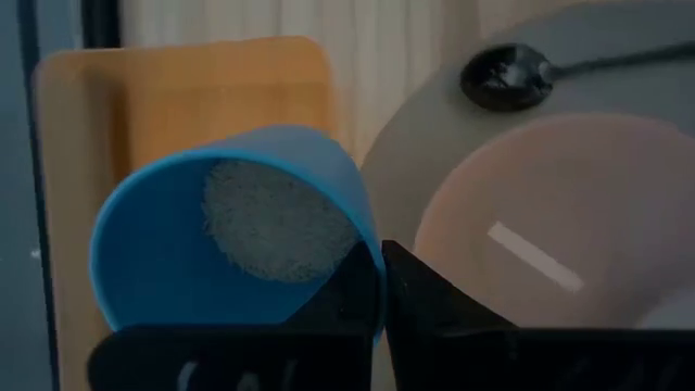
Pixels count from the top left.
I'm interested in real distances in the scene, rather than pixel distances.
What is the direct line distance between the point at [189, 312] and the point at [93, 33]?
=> 24.9 cm
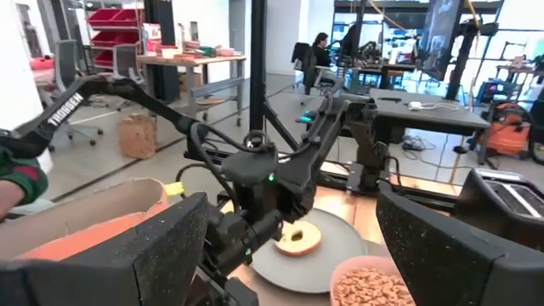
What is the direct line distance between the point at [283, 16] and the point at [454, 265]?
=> 518.3 cm
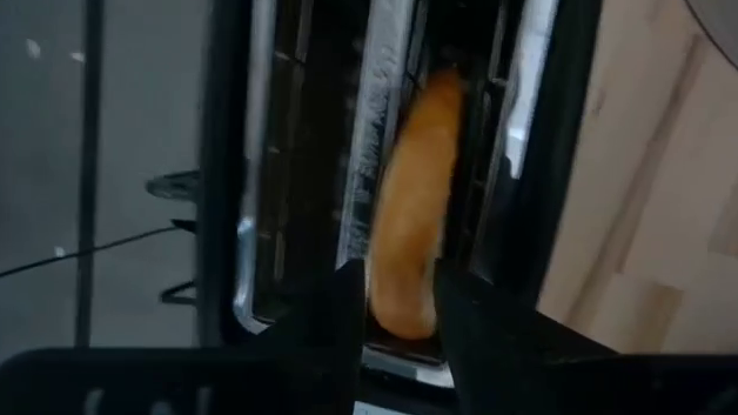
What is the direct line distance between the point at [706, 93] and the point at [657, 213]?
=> 7.2 cm
